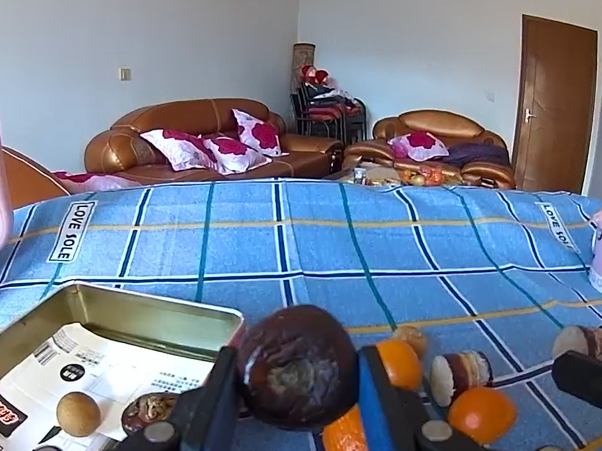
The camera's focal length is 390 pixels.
> If a vertical line swept across the image from right to left, which would it hit last: the dark wrinkled passion fruit at (297, 368) or the oranges?
a) the dark wrinkled passion fruit
b) the oranges
a) the dark wrinkled passion fruit
> If the true camera distance of the small round brown fruit at (78, 414) were mistakenly recorded as the distance of the dark wrinkled passion fruit at (297, 368), would the recorded value for the dark wrinkled passion fruit at (297, 368) be too low or too high?
a) too high
b) too low
a) too high
> Which vertical edge of the picture, right or left, is nearest to the oranges?
a) left
b) right
b) right
> I want a half-size crop that includes the part of the open tin at (156, 311). Which half do I discard, right or left?
a) left
b) right
b) right
> Would a coin placed midway between the dark wrinkled passion fruit at (297, 368) and the small round brown fruit at (78, 414) be on the left of the small round brown fruit at (78, 414) in the photo?
a) yes
b) no
b) no
> Which statement about distance from the camera is true: the dark wrinkled passion fruit at (297, 368) is nearer or the oranges is nearer?
a) the oranges is nearer
b) the dark wrinkled passion fruit is nearer
b) the dark wrinkled passion fruit is nearer
